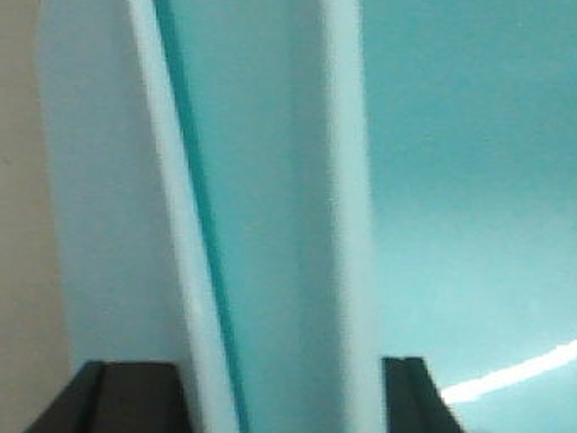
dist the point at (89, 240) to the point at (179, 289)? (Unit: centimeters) 9.0 cm.
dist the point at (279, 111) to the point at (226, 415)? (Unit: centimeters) 3.7 cm.
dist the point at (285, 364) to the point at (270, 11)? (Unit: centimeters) 4.1 cm.
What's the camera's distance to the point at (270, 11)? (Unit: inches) 3.8 in.
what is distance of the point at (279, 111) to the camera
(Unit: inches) 3.8 in.
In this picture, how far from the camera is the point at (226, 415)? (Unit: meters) 0.102 m.
